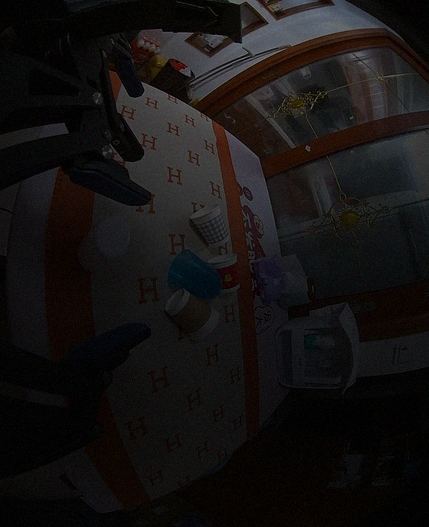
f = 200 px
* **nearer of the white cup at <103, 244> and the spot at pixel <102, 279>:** white cup at <103, 244>
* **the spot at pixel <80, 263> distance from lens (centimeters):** 27.2
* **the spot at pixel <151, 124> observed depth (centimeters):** 41.9
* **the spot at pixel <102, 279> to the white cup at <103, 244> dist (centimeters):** 9.8
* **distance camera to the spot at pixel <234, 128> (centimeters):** 136.2
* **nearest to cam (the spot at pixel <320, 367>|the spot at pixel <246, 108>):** spot at pixel <320, 367>
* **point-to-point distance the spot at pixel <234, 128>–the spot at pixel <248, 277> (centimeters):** 139.4
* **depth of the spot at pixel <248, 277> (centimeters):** 59.2
